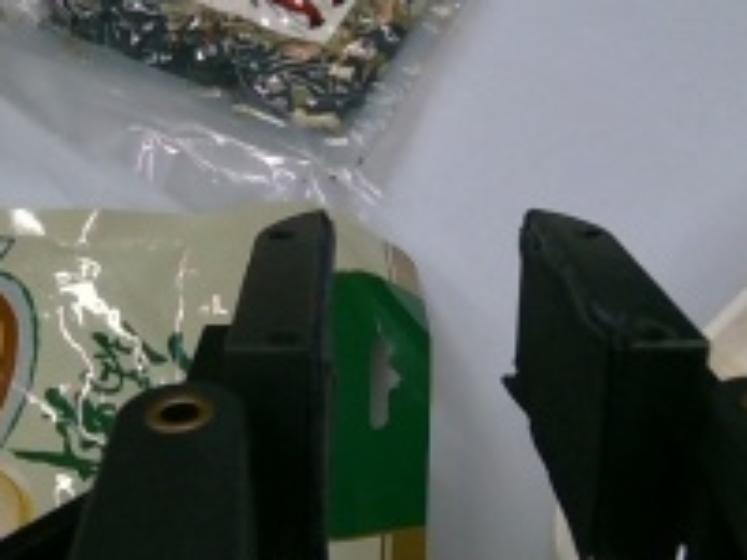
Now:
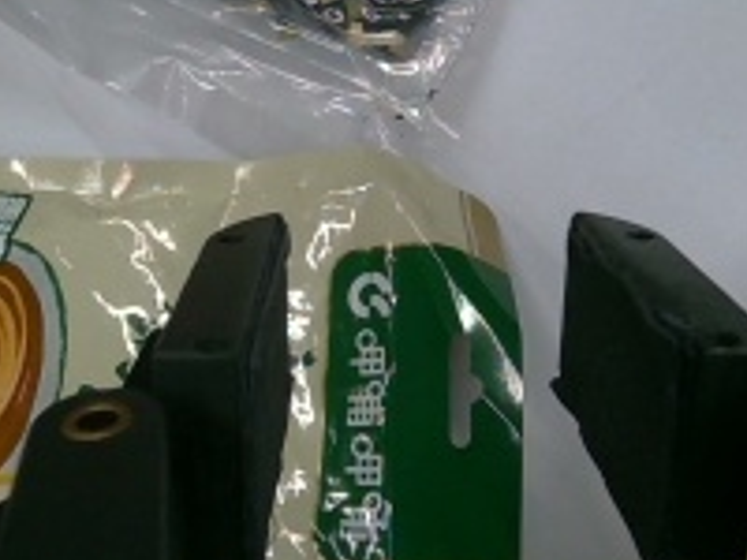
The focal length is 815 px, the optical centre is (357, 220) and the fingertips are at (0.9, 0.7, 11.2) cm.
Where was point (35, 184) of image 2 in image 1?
[16, 229]
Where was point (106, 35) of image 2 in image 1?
[89, 110]
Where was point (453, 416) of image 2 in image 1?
[373, 403]
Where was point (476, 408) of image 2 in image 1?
[393, 397]
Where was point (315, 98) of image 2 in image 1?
[263, 163]
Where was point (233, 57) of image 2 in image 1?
[196, 127]
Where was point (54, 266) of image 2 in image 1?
[30, 291]
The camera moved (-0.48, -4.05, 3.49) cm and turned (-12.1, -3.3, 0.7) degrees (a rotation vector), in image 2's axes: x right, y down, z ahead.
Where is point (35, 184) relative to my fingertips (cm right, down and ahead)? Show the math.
Same point in image 1: (16, 229)
Lens distortion: small
With the camera's turn undone = (16, 229) rotated by (12.1, 3.3, -0.7) degrees = (63, 60)
Shift in y = 60 - 184 = -124 px
Pixels from centre = 60 - 220 = -160 px
Depth = (focal length × move down - pixels from centre × move ahead) / shift = (815 × (-4.05) - (-160) × 3.49) / (-124) = (-3300.75 - (-558.4)) / (-124) = -2742.35 / (-124) = 22.1 cm
Right of the camera = (x - centre x) × depth / focal length = (35 - 357) × 22.1 / 815 = -8.7 cm
Down from the camera = (y - centre y) × depth / focal length = (184 - 220) × 22.1 / 815 = -1.0 cm
Offset = (right, down, depth) - fingertips = (-8.7, -1.0, 22.1) - (0.9, 0.7, 11.2) = (-9.6, -1.7, 10.9) cm
Between the fingers? no
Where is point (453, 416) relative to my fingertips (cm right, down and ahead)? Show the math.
Same point in image 1: (373, 403)
Lens distortion: small
With the camera's turn undone = (373, 403) rotated by (12.1, 3.3, -0.7) degrees = (420, 228)
Shift in y = 228 - 416 = -188 px
Pixels from centre = 228 - 220 = 8 px
Depth = (focal length × move down - pixels from centre × move ahead) / shift = (815 × (-4.05) - 8 × 3.49) / (-188) = (-3300.75 - 27.92) / (-188) = -3328.67 / (-188) = 17.7 cm
Right of the camera = (x - centre x) × depth / focal length = (453 - 357) × 17.7 / 815 = 2.1 cm
Down from the camera = (y - centre y) × depth / focal length = (416 - 220) × 17.7 / 815 = 4.3 cm
Offset = (right, down, depth) - fingertips = (2.1, 4.3, 17.7) - (0.9, 0.7, 11.2) = (1.2, 3.6, 6.5) cm
Between the fingers? no
